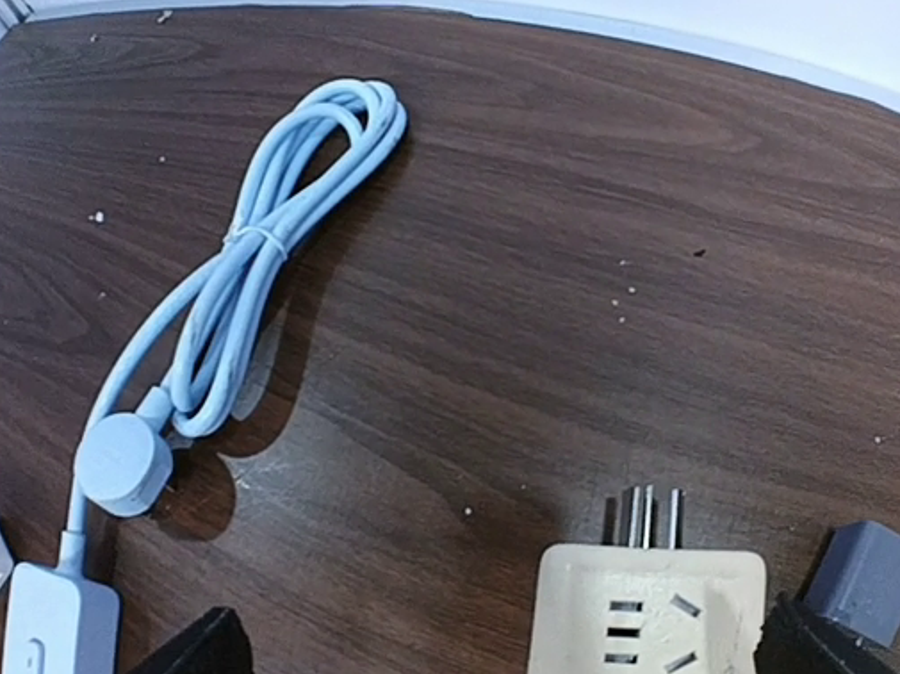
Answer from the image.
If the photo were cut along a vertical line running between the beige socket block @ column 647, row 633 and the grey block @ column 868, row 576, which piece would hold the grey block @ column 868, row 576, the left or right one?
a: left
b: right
b
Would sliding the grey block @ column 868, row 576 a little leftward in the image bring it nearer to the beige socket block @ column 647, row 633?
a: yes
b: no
a
